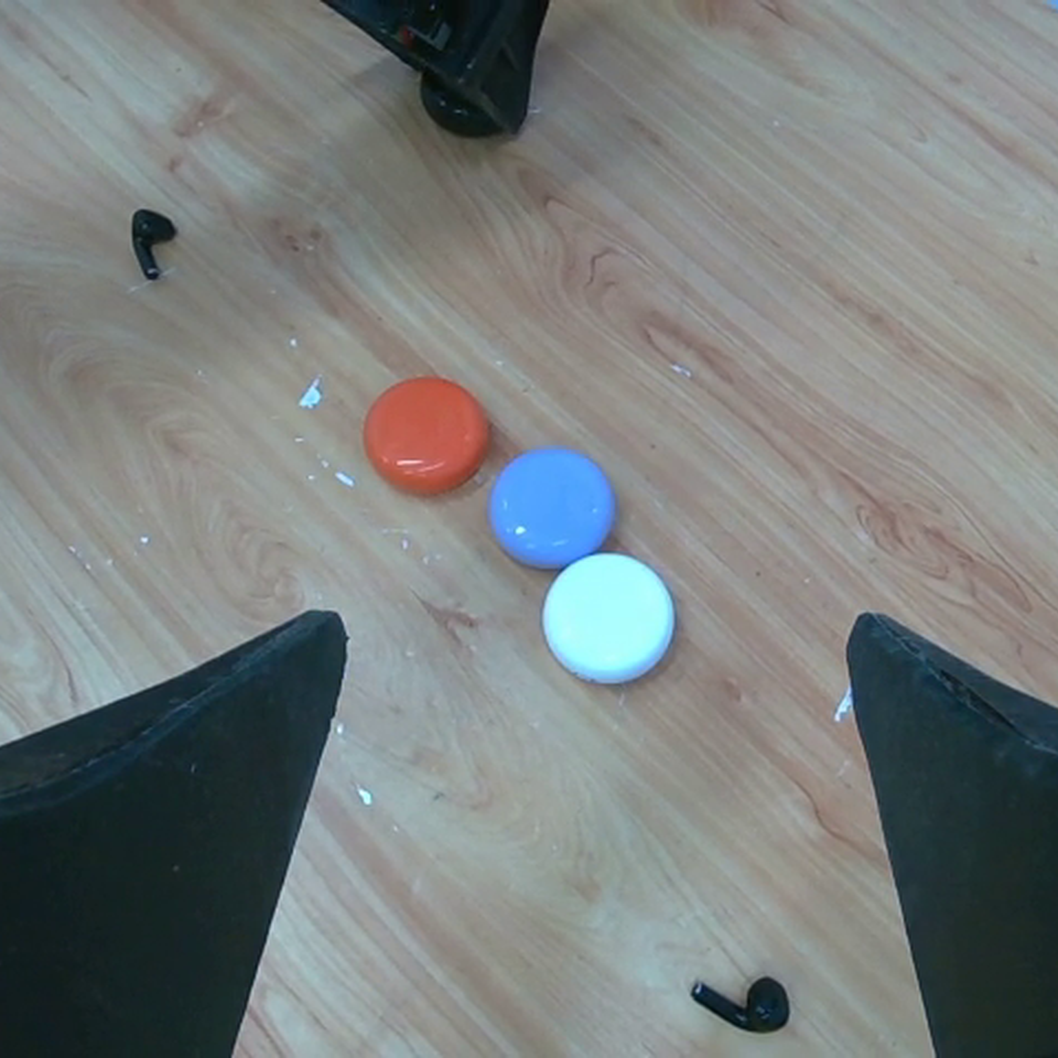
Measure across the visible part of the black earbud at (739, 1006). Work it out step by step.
Actual size ≈ 2.7 cm
Opposite edges: (709, 1010), (788, 1002)
Size in pixels = sqrt((788 - 709)^2 + (1010 - 1002)^2) = 79 px
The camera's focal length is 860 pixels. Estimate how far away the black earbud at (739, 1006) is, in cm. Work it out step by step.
Distance from the camera = focal length * actual size / size in pixels = 860 * 2.7 / 79 = 29.4 cm
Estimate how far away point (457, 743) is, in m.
0.315
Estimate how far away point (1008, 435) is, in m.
0.390
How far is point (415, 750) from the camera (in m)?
0.313
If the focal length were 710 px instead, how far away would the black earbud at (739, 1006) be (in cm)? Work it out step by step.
Distance from the camera = focal length * actual size / size in pixels = 710 * 2.7 / 79 = 24.3 cm
